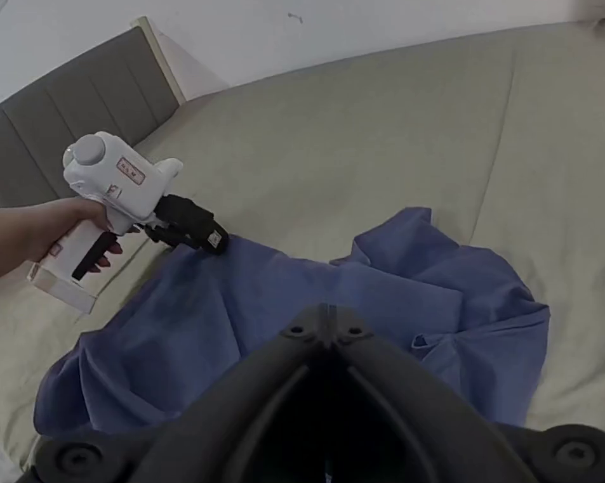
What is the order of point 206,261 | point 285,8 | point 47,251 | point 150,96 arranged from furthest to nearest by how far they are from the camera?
point 150,96
point 285,8
point 206,261
point 47,251

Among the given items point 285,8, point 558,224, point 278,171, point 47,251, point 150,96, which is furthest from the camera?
point 150,96

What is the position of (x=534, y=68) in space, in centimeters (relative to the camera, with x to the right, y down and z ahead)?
(44.9, -30.9, 53.7)

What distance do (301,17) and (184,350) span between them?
0.987m

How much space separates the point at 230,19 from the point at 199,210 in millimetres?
902

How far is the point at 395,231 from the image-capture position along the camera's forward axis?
0.370 m

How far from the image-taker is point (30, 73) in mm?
1588

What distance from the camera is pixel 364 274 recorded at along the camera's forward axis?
333 millimetres

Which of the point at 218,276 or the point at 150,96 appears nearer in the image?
the point at 218,276

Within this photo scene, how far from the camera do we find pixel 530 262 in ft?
0.968

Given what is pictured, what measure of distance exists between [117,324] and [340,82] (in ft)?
2.352

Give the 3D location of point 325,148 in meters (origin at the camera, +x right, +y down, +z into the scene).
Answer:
(0.039, -0.157, 0.598)

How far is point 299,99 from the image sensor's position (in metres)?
0.831

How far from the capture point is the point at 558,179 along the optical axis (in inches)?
13.51

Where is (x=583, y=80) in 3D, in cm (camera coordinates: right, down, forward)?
(48.9, -25.1, 45.1)

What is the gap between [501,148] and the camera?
42.0 cm

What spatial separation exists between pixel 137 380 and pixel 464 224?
387mm

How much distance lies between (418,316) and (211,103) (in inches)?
41.56

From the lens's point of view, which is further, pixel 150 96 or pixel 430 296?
pixel 150 96

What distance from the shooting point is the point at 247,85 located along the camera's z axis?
1133 millimetres

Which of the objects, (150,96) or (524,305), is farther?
(150,96)

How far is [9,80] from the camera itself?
5.669ft

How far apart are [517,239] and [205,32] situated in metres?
1.200
